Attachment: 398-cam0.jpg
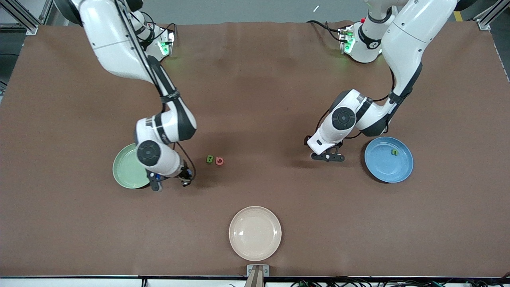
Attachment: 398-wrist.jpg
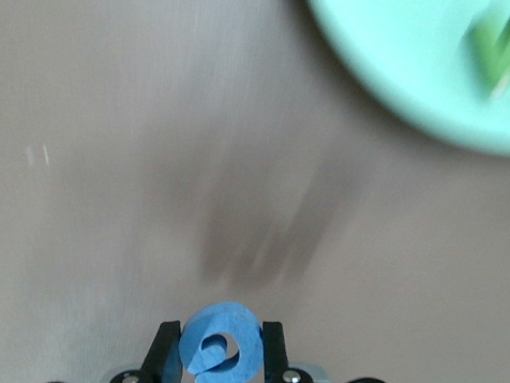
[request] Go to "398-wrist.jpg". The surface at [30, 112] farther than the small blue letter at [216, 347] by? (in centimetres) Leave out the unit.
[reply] 2.5
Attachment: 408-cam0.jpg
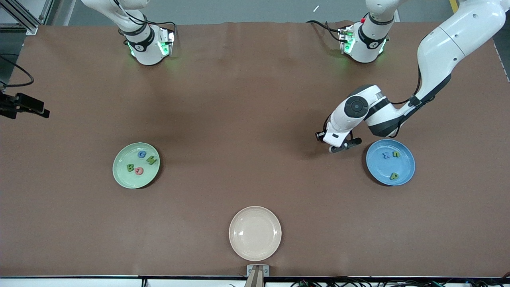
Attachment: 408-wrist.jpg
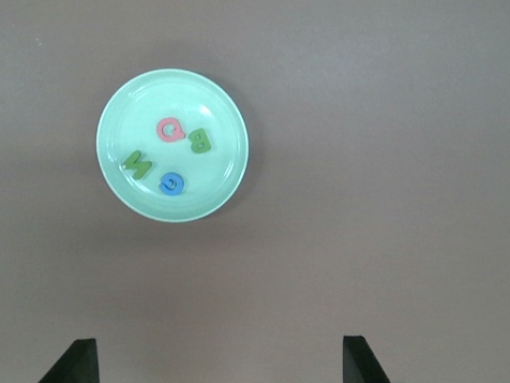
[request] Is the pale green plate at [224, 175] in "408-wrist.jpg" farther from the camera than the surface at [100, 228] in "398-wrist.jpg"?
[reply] Yes
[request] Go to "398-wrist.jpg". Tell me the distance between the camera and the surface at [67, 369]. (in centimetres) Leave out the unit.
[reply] 19.4
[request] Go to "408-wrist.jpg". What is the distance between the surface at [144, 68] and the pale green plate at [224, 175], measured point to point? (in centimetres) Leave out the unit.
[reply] 17.5
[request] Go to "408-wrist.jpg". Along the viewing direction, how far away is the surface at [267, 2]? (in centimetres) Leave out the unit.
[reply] 52.1
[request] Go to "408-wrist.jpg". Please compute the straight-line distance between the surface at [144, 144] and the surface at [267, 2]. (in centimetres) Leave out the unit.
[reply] 24.3
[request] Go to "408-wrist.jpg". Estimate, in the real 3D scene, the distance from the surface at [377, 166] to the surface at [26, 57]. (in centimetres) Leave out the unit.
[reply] 48.8
